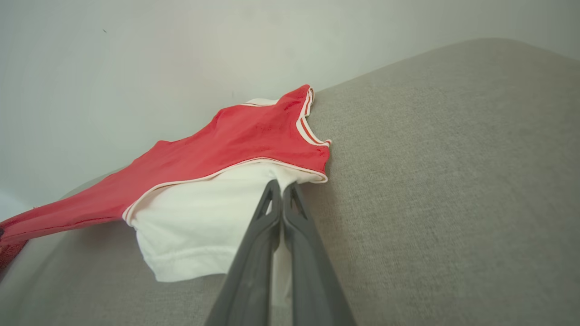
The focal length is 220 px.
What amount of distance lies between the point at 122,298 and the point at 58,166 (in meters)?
0.868

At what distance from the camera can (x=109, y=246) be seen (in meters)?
0.266

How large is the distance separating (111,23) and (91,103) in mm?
237

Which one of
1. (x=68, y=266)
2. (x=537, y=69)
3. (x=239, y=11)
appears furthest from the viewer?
(x=239, y=11)

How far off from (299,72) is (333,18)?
0.122 metres

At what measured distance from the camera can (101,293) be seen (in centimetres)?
21.9

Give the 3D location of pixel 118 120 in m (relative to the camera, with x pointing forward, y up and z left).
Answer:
(0.618, 0.162, 0.489)

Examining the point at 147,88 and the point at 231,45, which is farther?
the point at 147,88

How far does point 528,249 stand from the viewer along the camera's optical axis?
4.60 inches

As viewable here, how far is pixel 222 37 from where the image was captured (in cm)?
47.3

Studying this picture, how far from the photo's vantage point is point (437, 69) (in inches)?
10.84

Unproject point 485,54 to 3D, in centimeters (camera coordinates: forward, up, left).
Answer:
(26.8, 15.5, -24.5)

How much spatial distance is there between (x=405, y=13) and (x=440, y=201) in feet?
1.490

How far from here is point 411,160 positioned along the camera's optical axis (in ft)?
0.610

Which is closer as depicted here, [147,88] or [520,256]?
[520,256]

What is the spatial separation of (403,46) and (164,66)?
1.773 feet

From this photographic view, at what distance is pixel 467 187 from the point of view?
153mm

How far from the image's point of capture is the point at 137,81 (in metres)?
0.544

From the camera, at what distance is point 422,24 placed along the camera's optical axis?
1.433 ft

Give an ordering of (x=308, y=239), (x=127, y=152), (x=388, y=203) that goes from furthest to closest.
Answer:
1. (x=127, y=152)
2. (x=388, y=203)
3. (x=308, y=239)

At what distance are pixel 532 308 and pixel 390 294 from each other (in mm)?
67

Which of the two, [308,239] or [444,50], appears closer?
[308,239]

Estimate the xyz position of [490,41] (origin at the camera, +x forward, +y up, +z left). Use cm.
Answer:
(29.3, 18.8, -27.6)
